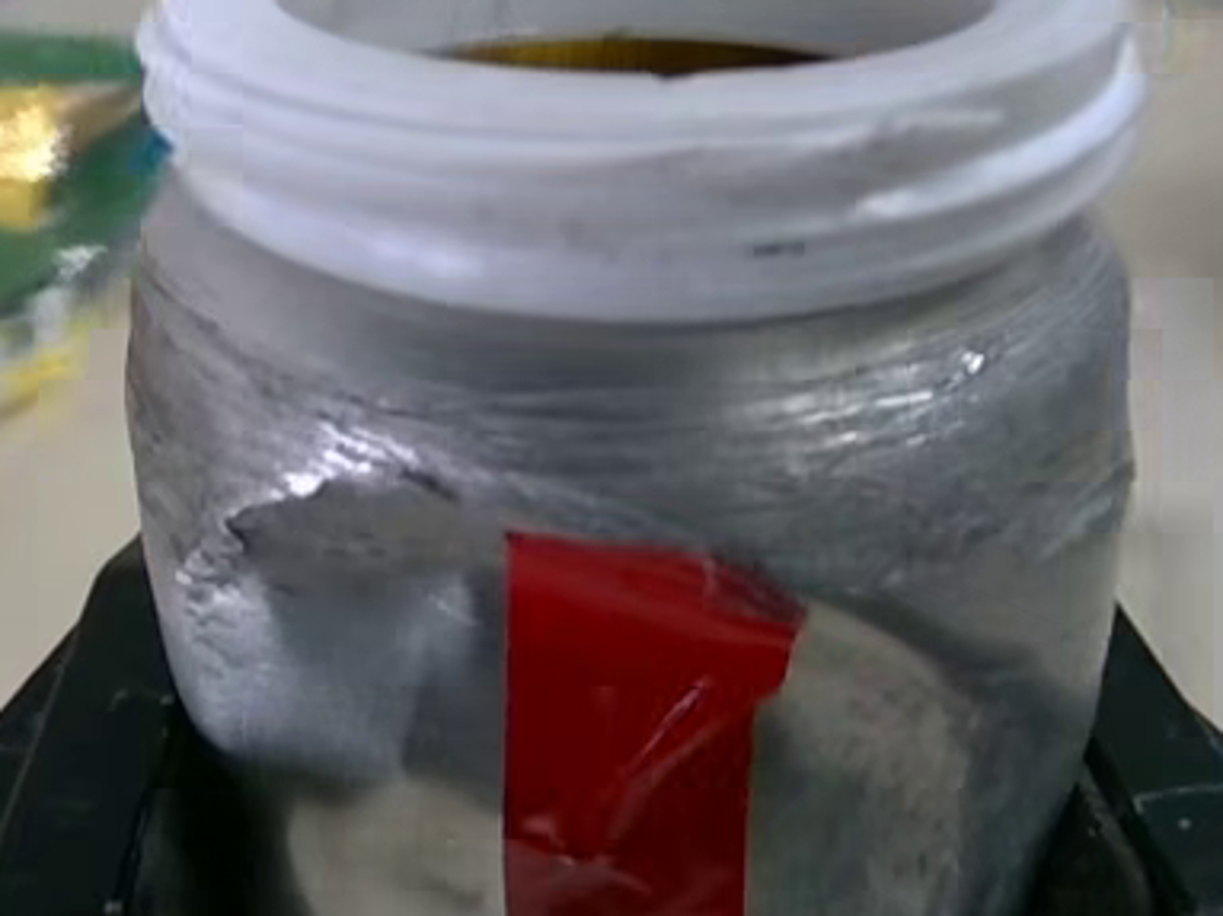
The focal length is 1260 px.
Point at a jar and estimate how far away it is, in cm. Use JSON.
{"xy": [633, 445], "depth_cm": 5.2}
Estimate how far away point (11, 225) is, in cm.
33.8
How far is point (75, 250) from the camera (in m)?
0.338
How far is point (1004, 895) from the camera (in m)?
0.063
